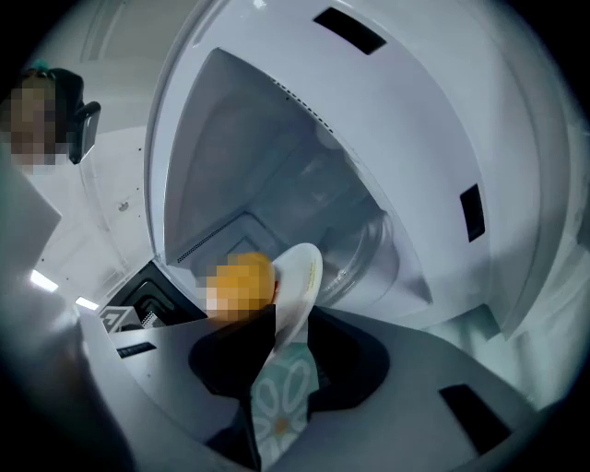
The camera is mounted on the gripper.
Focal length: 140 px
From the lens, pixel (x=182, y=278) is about 20 cm away.
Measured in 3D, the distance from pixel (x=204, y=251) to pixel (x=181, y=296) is 10 cm.
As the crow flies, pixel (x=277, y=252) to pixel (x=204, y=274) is 20 cm.
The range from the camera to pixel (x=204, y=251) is 26 cm.
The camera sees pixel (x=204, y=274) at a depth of 24 cm.
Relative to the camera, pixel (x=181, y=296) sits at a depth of 19 cm.
